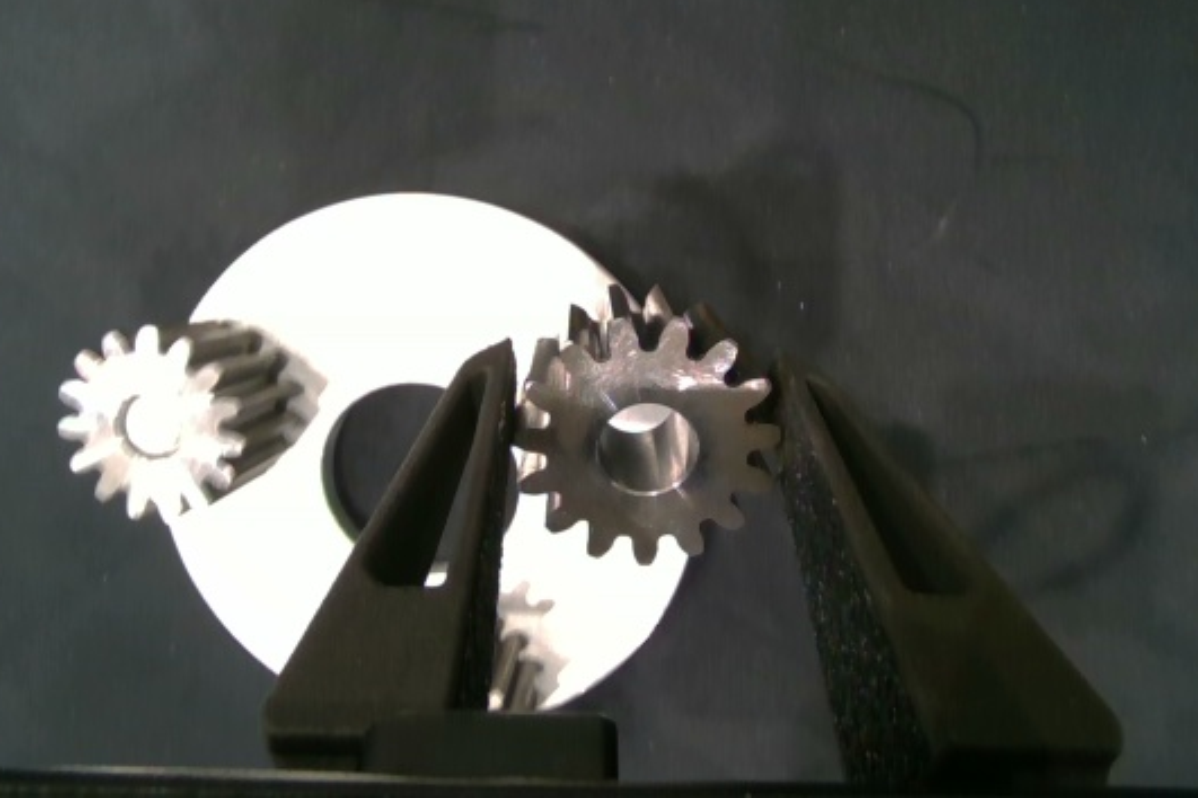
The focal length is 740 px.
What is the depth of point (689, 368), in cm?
10.9
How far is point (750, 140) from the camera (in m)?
0.170
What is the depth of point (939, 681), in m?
0.069
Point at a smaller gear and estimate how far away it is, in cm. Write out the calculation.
Pixel: (646, 449)
Edges: (535, 360), (732, 497)
Size in pixels = √((732 - 535)² + (497 - 360)²) = 240 px
Real size ≈ 3.7 cm
Depth = focal length × real size / size in pixels = 740 × 3.7 / 240 = 11.4 cm
